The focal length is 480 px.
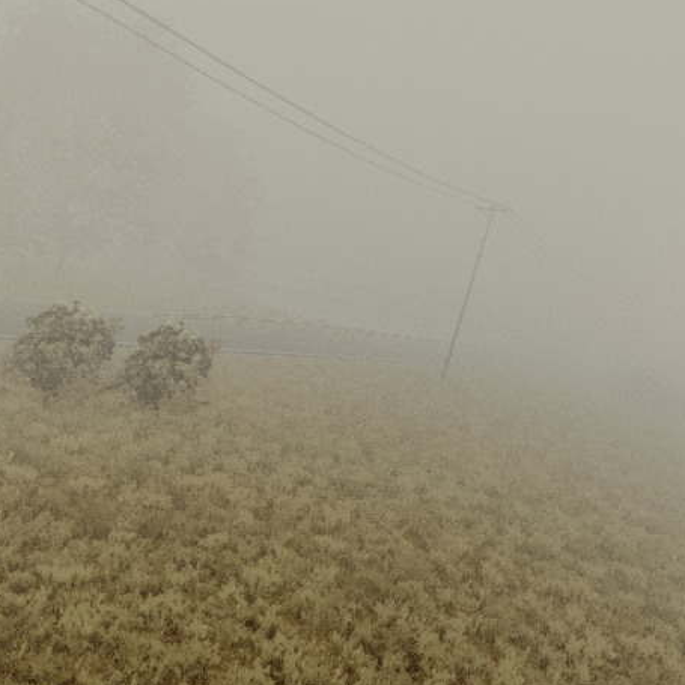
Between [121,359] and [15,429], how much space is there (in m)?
8.39

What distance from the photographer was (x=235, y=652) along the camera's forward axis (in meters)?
7.09

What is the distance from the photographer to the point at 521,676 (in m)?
7.14

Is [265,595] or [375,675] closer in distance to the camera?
[375,675]

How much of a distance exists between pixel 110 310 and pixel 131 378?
14.5 metres

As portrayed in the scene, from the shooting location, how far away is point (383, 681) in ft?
22.2

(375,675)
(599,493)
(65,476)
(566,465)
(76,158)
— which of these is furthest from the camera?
(76,158)

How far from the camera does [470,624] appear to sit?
331 inches

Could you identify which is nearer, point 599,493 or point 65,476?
point 65,476

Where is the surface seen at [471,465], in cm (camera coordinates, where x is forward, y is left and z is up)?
(1675, -467, -447)

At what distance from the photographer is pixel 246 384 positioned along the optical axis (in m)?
19.9

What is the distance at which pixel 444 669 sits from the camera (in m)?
6.81

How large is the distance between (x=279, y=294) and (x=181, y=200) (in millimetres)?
24872

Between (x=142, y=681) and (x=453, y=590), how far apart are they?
220 inches

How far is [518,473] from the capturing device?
664 inches

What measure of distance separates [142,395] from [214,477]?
528cm

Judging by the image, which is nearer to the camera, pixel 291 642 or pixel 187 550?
pixel 291 642

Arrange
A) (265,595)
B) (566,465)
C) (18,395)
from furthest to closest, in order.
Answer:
(566,465)
(18,395)
(265,595)

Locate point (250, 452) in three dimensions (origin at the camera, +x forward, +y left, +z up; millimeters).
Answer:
(13070, 2437, -3005)
